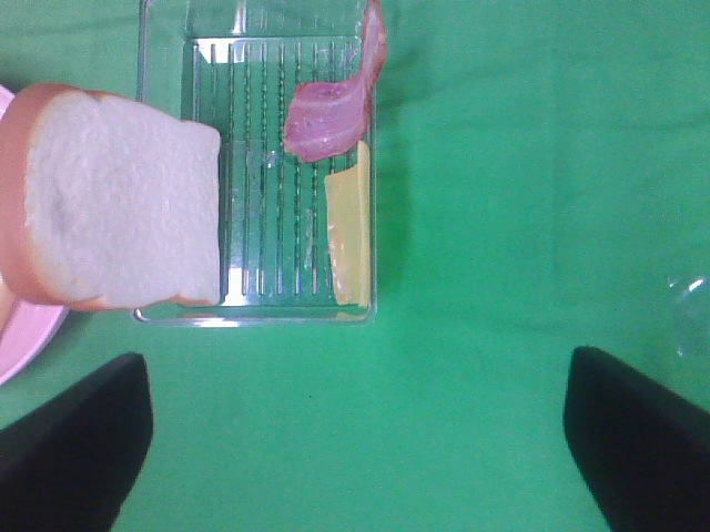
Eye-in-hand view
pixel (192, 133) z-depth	31.3 cm.
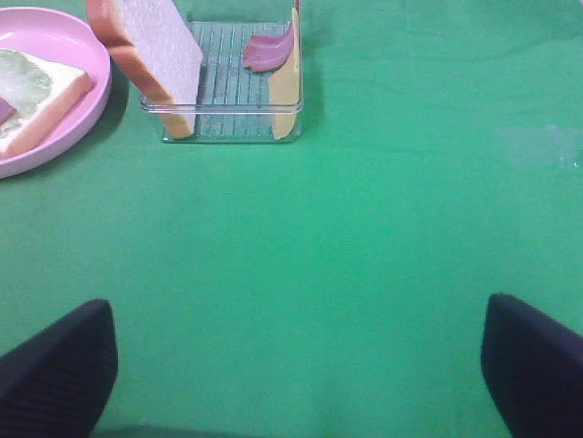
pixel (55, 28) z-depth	48.2 cm.
